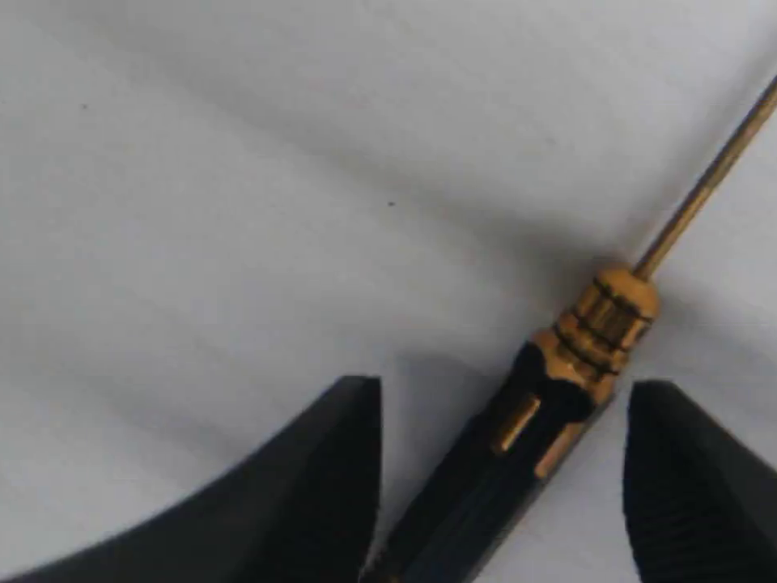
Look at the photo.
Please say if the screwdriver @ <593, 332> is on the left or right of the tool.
That's right.
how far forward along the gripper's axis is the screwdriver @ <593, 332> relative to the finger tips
9 mm more.
